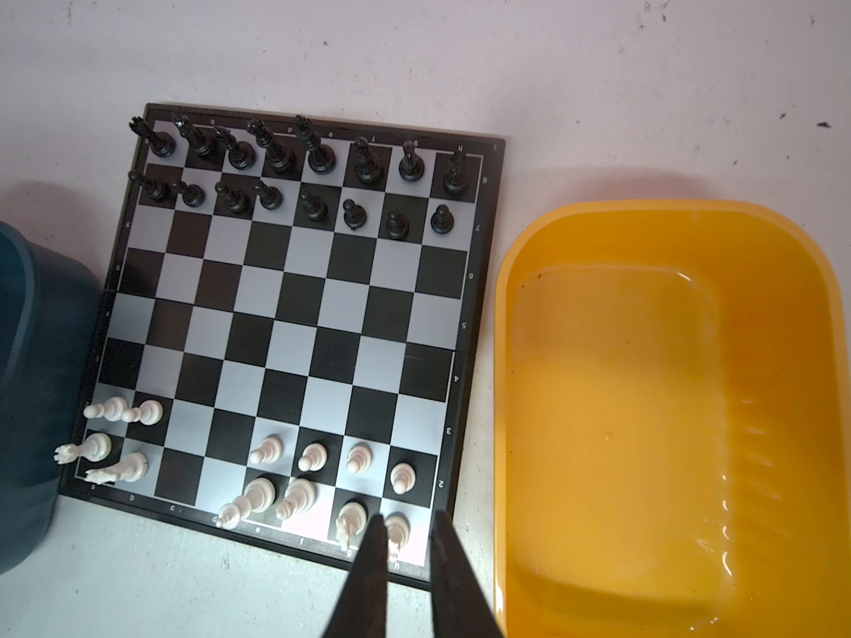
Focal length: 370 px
If one sentence says the board at 290,314 is not left of centre and another says the board at 290,314 is not right of centre, which sentence is wrong, the first or the second?
(A) the second
(B) the first
B
If someone blew on the board at 290,314 from the side facing the middle of the photo, which way would it drift in the image, right or left?
(A) right
(B) left
B
